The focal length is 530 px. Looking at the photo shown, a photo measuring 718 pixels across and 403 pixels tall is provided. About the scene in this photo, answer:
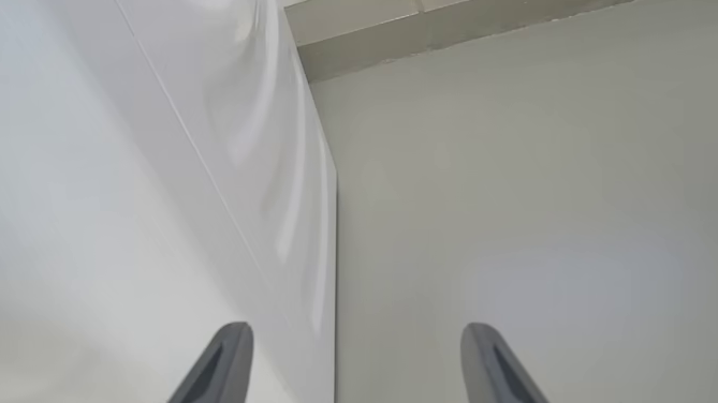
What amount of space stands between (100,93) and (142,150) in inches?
1.22

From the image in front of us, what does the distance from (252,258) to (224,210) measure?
0.142ft

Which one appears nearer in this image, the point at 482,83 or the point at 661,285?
the point at 661,285

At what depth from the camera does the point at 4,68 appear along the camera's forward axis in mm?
203

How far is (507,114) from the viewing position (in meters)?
0.754

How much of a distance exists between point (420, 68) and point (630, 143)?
384mm

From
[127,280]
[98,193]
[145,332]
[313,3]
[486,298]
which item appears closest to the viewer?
[98,193]

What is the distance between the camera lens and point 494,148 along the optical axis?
2.317 ft

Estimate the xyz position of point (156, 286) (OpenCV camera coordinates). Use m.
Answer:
(-0.111, 0.047, 0.282)

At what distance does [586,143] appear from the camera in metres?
0.663

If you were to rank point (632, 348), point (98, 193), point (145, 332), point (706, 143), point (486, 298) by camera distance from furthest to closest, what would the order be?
point (706, 143), point (486, 298), point (632, 348), point (145, 332), point (98, 193)

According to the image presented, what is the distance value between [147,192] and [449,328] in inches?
13.72

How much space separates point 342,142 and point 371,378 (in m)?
0.418

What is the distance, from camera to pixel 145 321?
0.300 m

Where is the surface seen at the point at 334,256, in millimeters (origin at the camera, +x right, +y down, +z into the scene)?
(-28, 64, 597)

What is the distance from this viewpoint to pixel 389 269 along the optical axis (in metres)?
0.594

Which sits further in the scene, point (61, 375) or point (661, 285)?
point (661, 285)

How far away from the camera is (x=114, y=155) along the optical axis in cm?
22.9

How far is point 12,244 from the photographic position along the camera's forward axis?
0.854 feet

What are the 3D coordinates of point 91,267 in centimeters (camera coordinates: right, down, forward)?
(-14.2, 3.5, 27.2)

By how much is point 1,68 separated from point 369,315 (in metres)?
0.416

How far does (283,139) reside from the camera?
1.591 feet

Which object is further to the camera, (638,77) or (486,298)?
(638,77)
